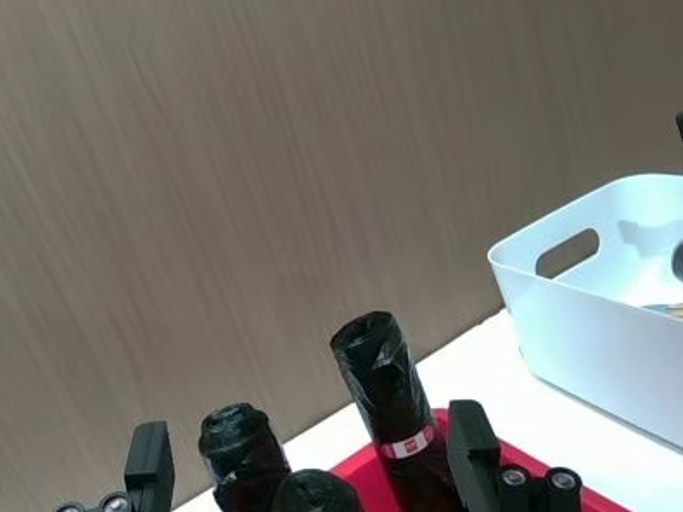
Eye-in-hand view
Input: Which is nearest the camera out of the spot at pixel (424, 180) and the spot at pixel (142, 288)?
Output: The spot at pixel (142, 288).
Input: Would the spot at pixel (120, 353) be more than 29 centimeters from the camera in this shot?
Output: Yes.
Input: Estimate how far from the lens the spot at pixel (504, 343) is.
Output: Around 66.7 centimeters.
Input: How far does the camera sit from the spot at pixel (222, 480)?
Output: Around 36.3 centimeters.
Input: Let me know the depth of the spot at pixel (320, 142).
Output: Around 58.3 centimeters.
